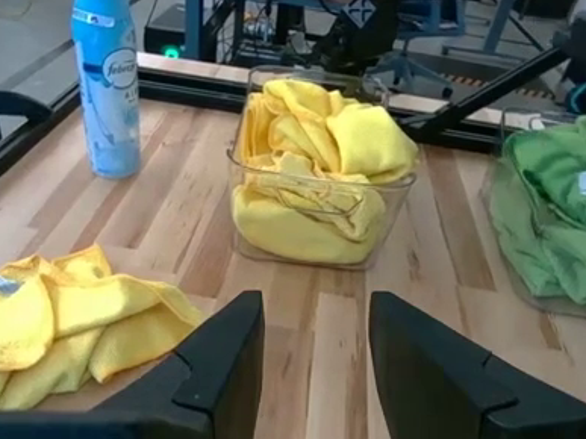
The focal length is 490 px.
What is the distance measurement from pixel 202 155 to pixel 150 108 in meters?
0.149

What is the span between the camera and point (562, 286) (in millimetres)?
475

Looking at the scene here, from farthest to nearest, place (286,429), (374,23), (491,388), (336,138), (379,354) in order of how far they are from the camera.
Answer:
(374,23) > (336,138) > (286,429) > (379,354) > (491,388)

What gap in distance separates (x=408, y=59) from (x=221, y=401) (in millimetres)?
3545

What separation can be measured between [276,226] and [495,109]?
0.515 meters

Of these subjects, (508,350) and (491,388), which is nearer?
(491,388)

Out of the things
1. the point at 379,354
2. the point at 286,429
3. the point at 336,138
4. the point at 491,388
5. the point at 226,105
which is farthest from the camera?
the point at 226,105

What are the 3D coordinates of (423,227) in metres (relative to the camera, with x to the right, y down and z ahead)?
(0.147, 0.010, 0.562)

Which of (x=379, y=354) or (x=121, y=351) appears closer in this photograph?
(x=379, y=354)

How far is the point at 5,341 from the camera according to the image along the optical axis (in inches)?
13.32

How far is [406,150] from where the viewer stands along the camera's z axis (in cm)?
46.8

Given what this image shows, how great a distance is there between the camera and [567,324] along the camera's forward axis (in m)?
0.466

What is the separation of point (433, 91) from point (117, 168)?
3026mm

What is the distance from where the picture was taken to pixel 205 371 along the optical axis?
0.068 m

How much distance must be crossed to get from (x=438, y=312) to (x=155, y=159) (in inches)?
14.76

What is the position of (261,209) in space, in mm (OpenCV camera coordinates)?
(-29, -9, 447)

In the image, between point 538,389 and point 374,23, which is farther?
point 374,23

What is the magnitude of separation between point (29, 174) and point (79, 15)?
19.1 cm

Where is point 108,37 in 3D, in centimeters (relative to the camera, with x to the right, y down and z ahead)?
(-17.7, -17.4, 46.5)

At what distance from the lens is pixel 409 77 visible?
10.828ft

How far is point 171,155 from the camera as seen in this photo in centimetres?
62.0

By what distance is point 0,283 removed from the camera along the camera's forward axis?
1.305 feet

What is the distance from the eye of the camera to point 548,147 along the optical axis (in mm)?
505
